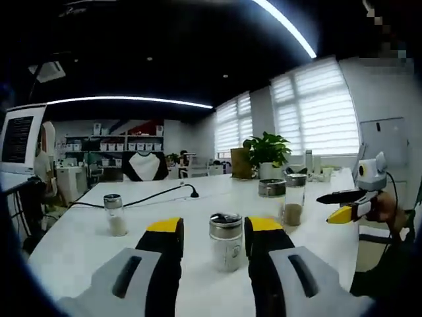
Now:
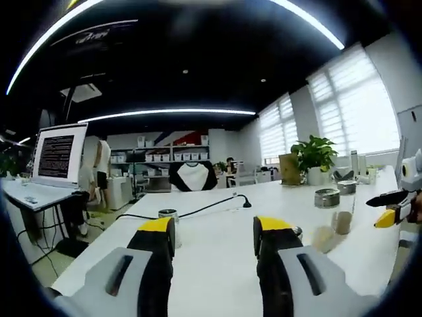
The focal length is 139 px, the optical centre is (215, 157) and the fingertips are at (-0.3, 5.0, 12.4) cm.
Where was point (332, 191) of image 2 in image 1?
[277, 181]
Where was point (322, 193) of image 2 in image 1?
[267, 182]
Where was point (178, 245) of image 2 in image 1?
[124, 232]
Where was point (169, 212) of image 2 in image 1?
[113, 197]
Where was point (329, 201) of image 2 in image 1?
[274, 190]
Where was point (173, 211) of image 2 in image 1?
[117, 196]
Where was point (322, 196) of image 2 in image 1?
[267, 185]
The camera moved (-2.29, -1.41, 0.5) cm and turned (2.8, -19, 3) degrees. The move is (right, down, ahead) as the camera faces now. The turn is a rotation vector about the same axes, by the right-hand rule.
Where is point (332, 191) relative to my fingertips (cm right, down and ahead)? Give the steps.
Match in image 1: (277, 181)
Lens distortion: too large to triangulate
Estimated depth ≈ 17.5 cm
Right of the camera ≈ 20.7 cm
Down from the camera ≈ 6.2 cm
From the fingertips = (right, down, depth) − fingertips = (20.7, 6.2, 17.5) − (-0.3, 5.0, 12.4) = (21.0, 1.2, 5.1) cm
Is that point where the fingertips would close? no
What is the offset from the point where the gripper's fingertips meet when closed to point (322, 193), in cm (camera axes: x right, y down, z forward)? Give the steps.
Match in image 1: (267, 182)
Lens distortion: too large to triangulate
Estimated depth ≈ 18.7 cm
Right of the camera ≈ 19.1 cm
Down from the camera ≈ 6.4 cm
From the fingertips = (right, down, depth) − fingertips = (19.1, 6.4, 18.7) − (-0.3, 5.0, 12.4) = (19.4, 1.4, 6.3) cm
Is that point where the fingertips would close? no
